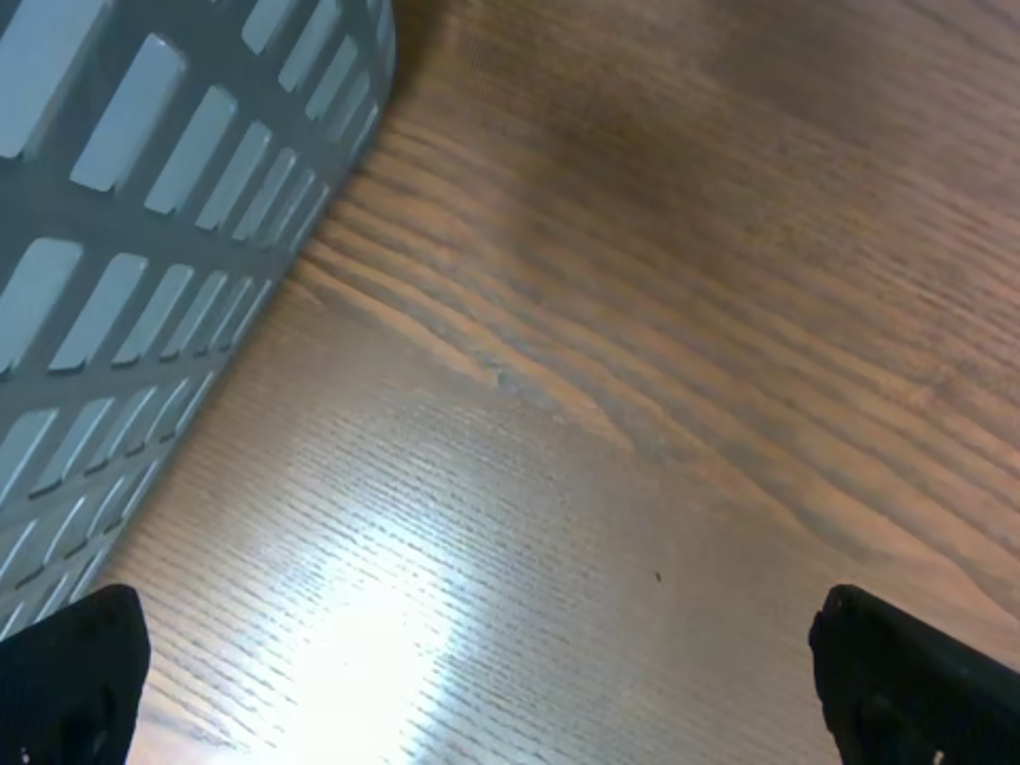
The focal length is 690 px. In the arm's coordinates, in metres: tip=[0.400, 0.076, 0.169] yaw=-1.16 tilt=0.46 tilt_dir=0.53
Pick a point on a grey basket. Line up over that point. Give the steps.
Grey basket: at (73, 158)
Going straight down, the gripper lands at: (496, 468)
Offset right in the picture ≈ -0.061 m
Offset up in the picture ≈ 0.067 m
Picture right, in the arm's axes = (cos(yaw), sin(yaw)) = (cos(-1.16), sin(-1.16)) = (0.399, -0.917)
Picture up, in the arm's axes = (-sin(yaw), cos(yaw)) = (0.917, 0.399)
Move = offset right * picture right + offset up * picture up = -0.061 * (0.399, -0.917) + 0.067 * (0.917, 0.399) = (0.037, 0.083) m
New position = tip + move = (0.400, 0.076) + (0.037, 0.083) = (0.437, 0.159) m
Length of the move = sqrt(0.037^2 + 0.083^2) = 0.091 m
Lined up before the move (within 0.02 m)? 0.091 >= 0.02, so no
